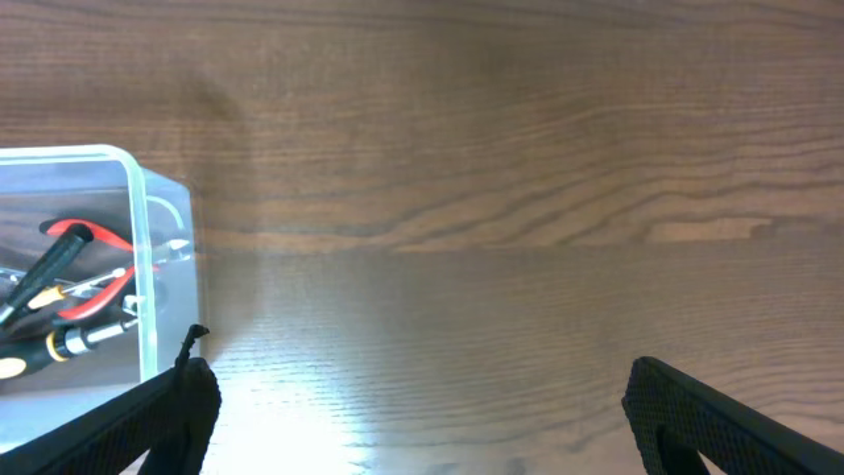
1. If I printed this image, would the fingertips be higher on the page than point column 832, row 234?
Nope.
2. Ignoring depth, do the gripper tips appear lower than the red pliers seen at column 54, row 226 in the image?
Yep.
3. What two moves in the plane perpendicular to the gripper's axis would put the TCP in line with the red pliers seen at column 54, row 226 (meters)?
It's 0.288 m left and 0.061 m down.
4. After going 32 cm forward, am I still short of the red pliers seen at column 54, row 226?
Nope.
